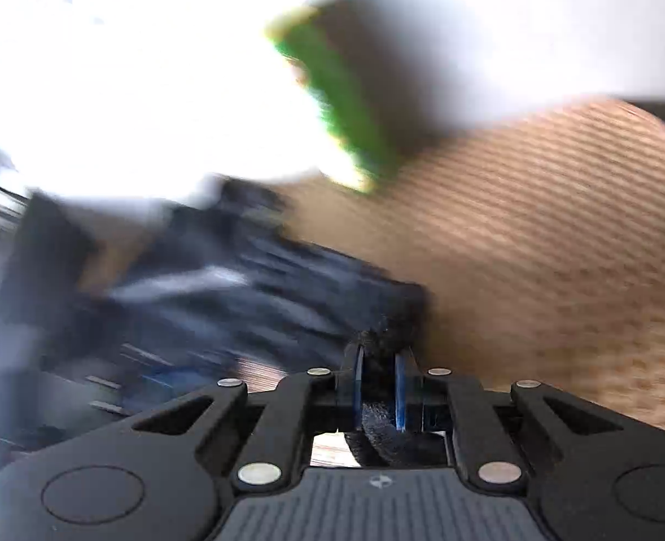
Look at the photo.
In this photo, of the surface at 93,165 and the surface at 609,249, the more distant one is the surface at 93,165.
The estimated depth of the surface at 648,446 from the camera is 2.0 inches.
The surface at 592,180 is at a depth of 10.8 inches.
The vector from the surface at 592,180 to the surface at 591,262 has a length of 3.1 inches.
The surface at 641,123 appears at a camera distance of 10.5 inches.
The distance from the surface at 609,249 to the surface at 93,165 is 30.5 inches.
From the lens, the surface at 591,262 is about 9.7 inches away.
